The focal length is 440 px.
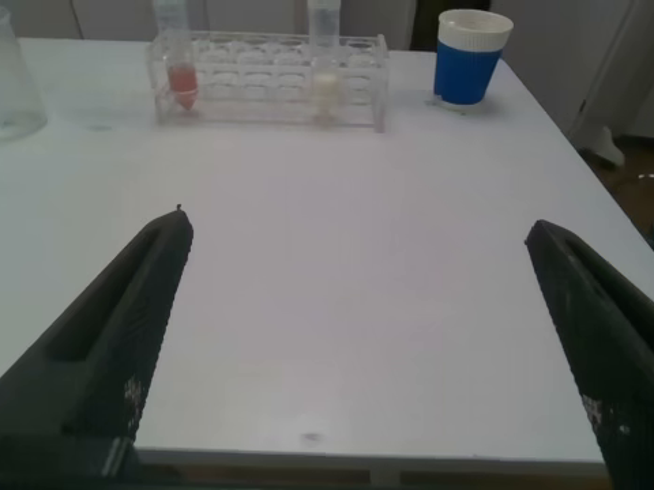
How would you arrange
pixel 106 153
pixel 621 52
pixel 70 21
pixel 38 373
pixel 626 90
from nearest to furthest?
1. pixel 38 373
2. pixel 106 153
3. pixel 70 21
4. pixel 621 52
5. pixel 626 90

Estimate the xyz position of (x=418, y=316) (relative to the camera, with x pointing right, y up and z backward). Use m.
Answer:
(0.060, -0.047, -0.291)

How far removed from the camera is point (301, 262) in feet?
1.06

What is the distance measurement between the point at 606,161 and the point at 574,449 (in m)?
1.80

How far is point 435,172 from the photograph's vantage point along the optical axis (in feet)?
1.37

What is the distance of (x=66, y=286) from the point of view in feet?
0.97

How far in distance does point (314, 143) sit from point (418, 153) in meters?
0.10

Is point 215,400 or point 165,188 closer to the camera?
point 215,400

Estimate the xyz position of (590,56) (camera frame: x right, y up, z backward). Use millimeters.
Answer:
(846, 606, -1422)

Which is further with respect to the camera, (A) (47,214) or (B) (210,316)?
(A) (47,214)

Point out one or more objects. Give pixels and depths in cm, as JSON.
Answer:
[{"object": "white tube", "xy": [324, 68], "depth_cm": 45.2}]

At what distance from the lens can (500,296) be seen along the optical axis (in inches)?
12.05

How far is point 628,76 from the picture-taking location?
1558 mm

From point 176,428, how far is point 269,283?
111 mm

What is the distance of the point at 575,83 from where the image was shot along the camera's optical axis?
1.49 meters

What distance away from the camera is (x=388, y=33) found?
119.2 centimetres

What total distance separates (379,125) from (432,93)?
0.405ft

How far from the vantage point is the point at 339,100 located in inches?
18.38
